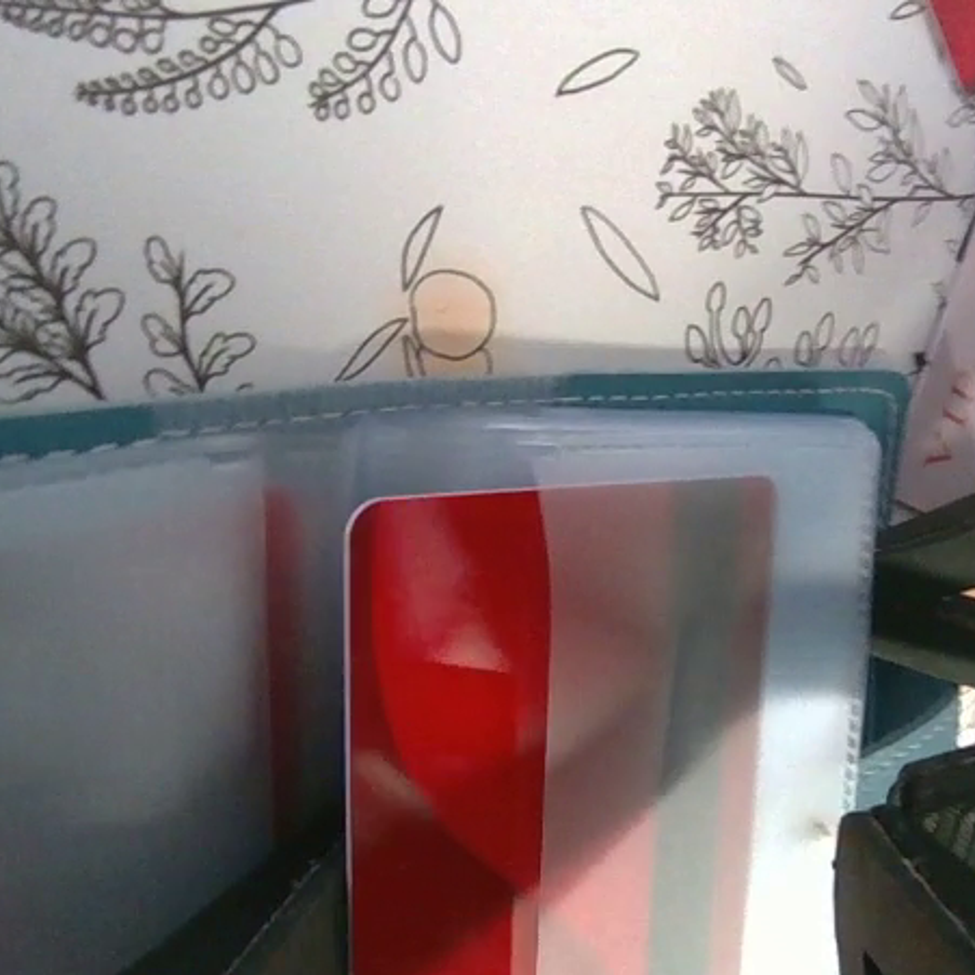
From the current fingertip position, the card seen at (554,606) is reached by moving 0.3 in left, 1.0 in up and 0.3 in forward.
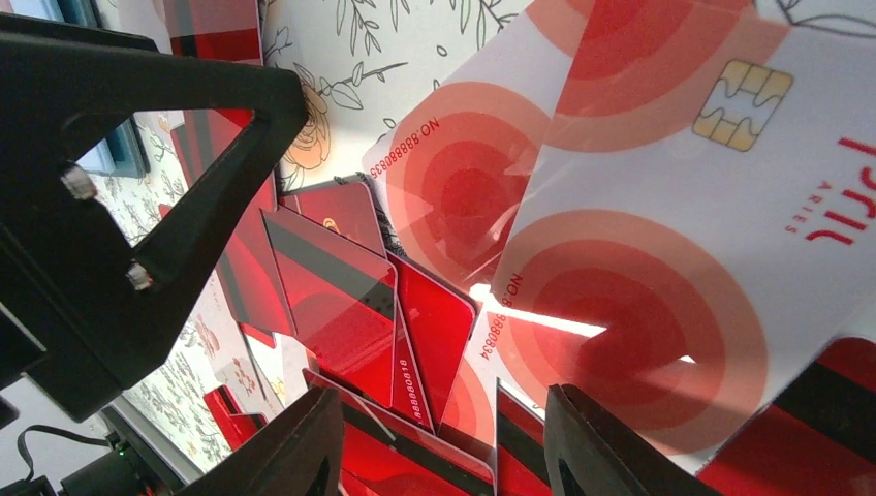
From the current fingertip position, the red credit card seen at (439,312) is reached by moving 0.1 in left, 0.2 in up and 1.1 in forward.
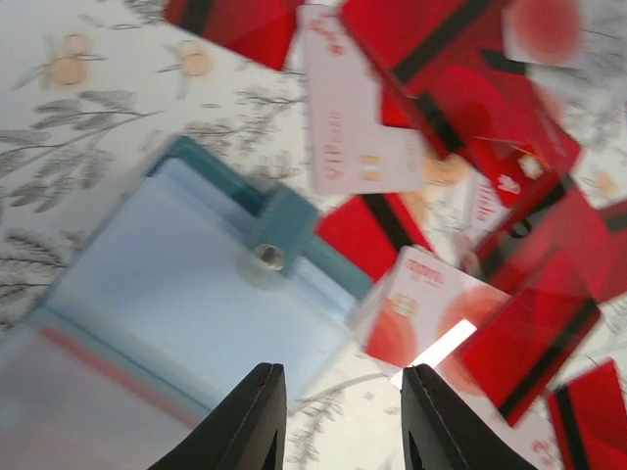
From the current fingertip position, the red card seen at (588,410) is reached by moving 5.4 in right, 4.6 in down and 3.9 in forward.
